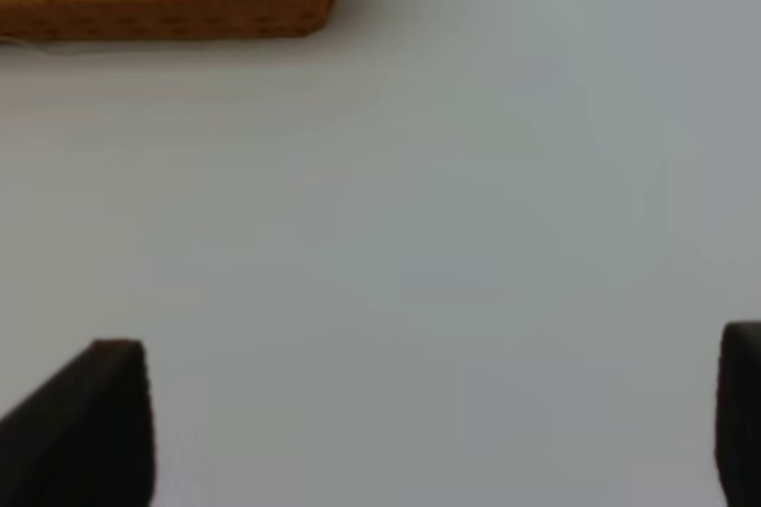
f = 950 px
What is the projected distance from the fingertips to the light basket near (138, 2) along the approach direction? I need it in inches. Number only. 15.7
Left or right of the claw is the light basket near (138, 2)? left
